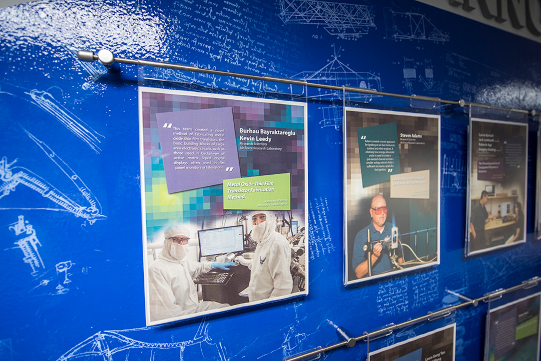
1. What depth would a depth sensor at the camera report for the metal hanging rail at (112, 65)? Report lengths in mm.
Along the camera's viewing axis, the metal hanging rail at (112, 65) is 564mm out.
